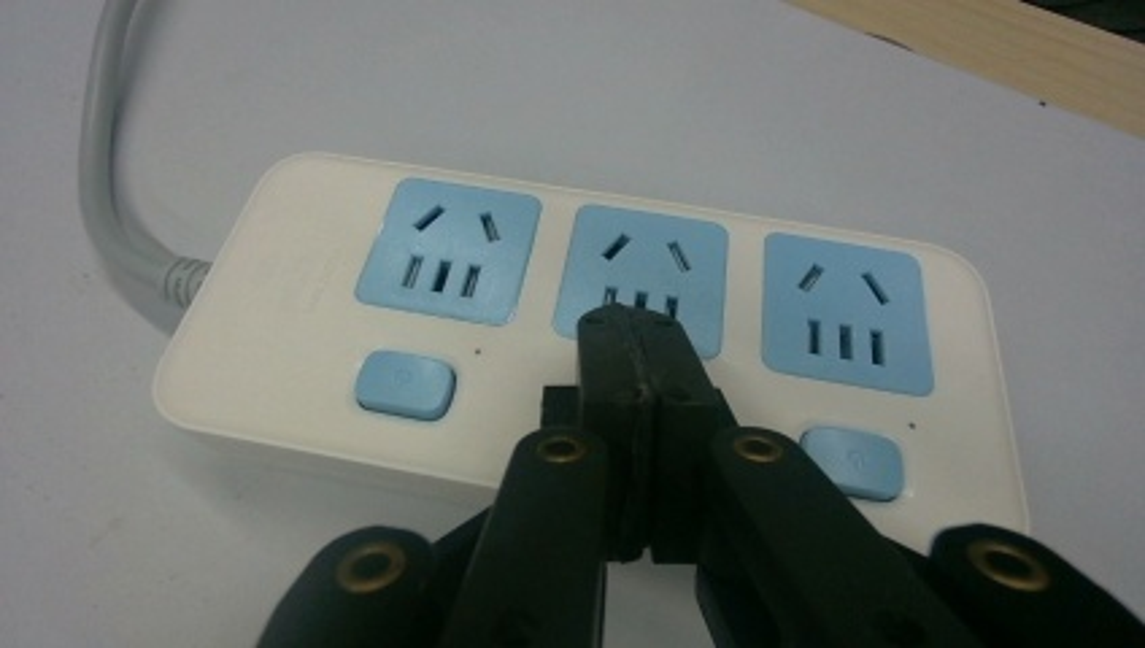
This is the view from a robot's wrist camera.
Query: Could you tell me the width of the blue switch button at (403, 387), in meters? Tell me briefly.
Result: Around 0.011 m across.
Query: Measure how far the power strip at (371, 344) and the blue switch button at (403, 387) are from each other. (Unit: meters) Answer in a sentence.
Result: They're about 0.013 m apart.
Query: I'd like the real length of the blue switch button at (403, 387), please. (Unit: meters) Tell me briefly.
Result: Maybe 0.019 m.
